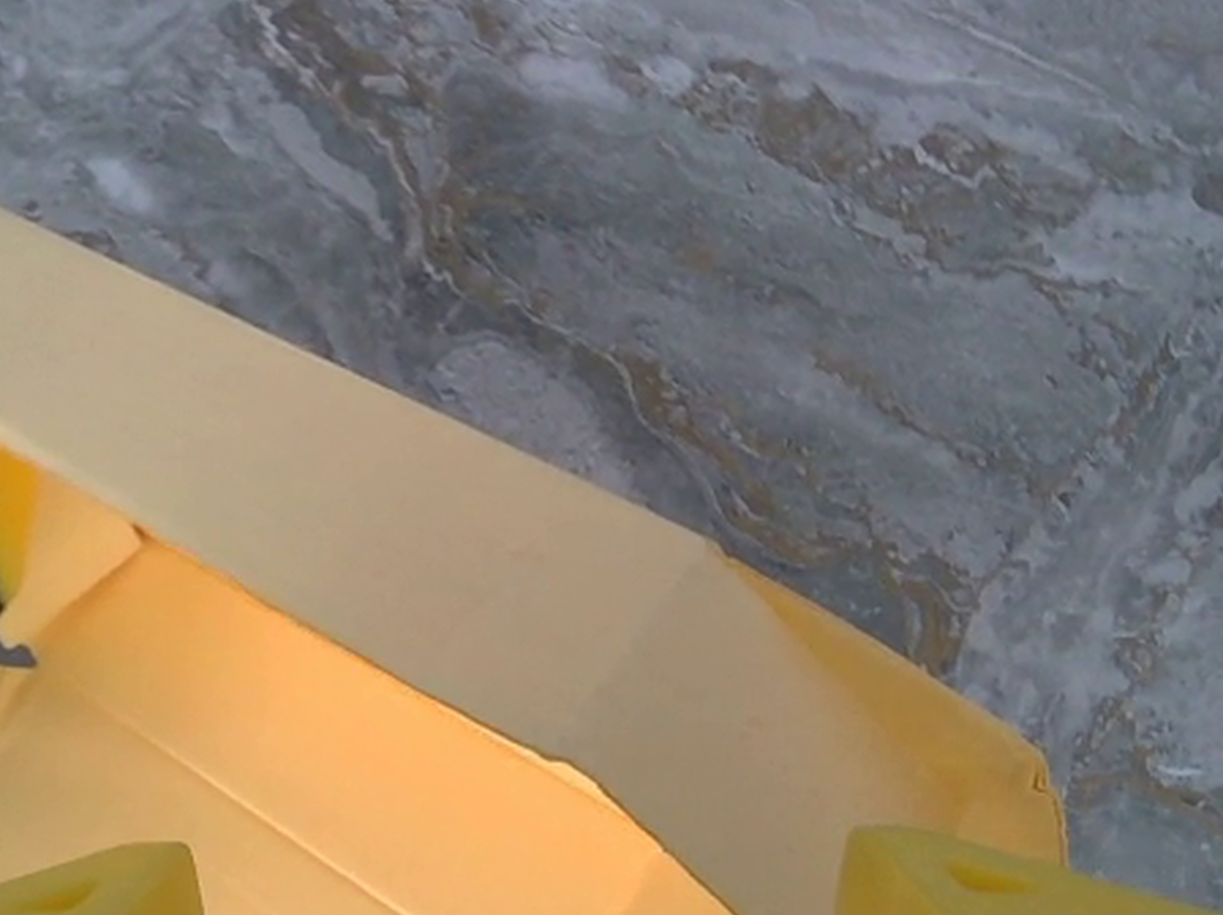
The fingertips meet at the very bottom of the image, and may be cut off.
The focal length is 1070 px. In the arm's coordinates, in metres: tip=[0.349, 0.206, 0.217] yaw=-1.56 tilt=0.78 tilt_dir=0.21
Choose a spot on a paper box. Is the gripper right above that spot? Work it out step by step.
Paper box: at (592, 684)
Where the gripper would land: (636, 859)
Error right in the image ≈ 0.003 m
Error up in the image ≈ 0.021 m
Image right, in the arm's axes = (cos(yaw), sin(yaw)) = (cos(-1.56), sin(-1.56)) = (0.011, -1.000)
Image up, in the arm's axes = (-sin(yaw), cos(yaw)) = (1.000, 0.011)
Move = error right · image right + error up · image up = 0.003 · (0.011, -1.000) + 0.021 · (1.000, 0.011) = (0.021, -0.003) m
Target = tip + move = (0.349, 0.206) + (0.021, -0.003) = (0.370, 0.203) m
Length of the move = √(0.021² + (-0.003)²) = 0.021 m
Lined up (within 0.02 m)? 0.021 ≥ 0.02, so no
